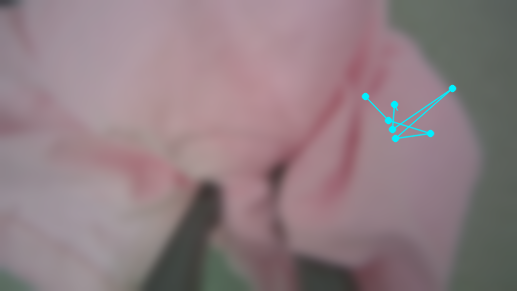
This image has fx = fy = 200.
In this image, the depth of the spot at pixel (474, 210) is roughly 4.8 inches.
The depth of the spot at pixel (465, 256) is 4.5 inches.
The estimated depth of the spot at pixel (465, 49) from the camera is 5.8 inches.
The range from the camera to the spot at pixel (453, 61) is 5.8 inches.
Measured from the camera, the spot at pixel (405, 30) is 5.8 inches away.
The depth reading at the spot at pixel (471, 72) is 5.7 inches.
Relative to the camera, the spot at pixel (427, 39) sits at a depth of 5.8 inches.
